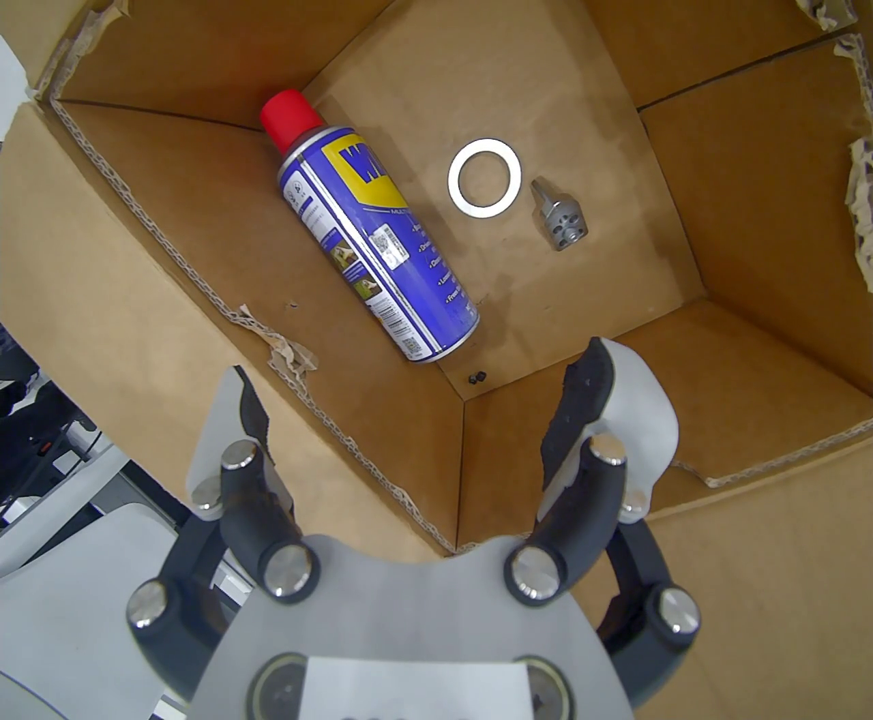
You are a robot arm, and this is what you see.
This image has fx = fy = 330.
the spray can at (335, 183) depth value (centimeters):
19.4
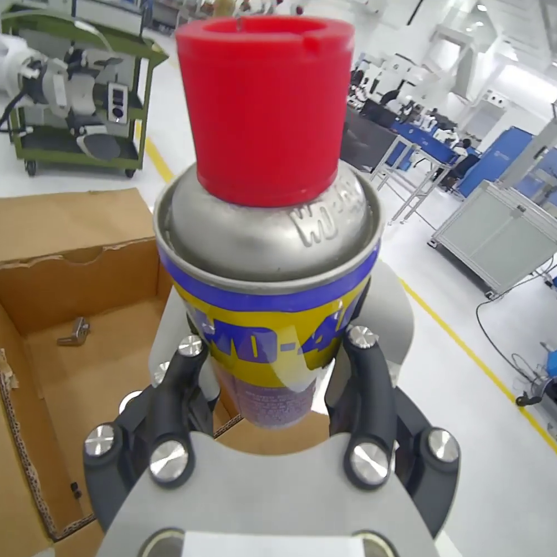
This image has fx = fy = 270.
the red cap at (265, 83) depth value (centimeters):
4.6
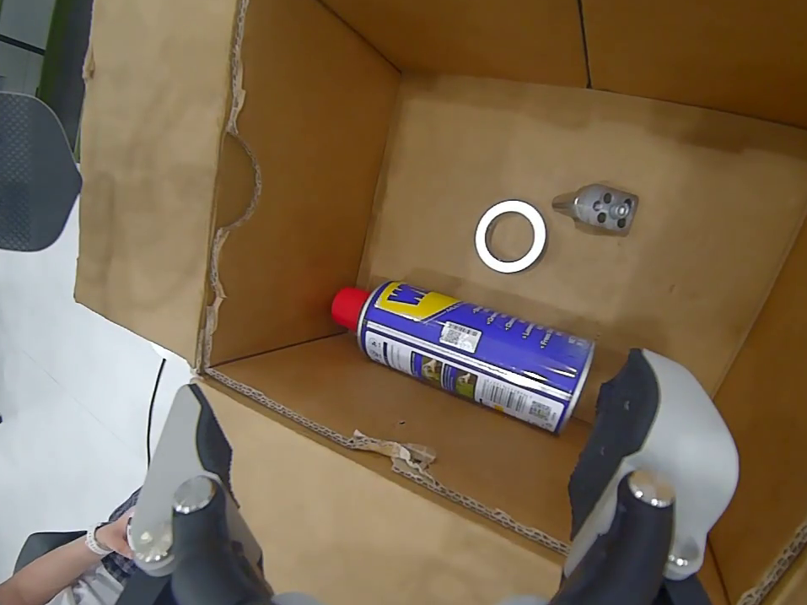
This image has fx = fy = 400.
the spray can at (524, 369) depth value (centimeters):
25.1
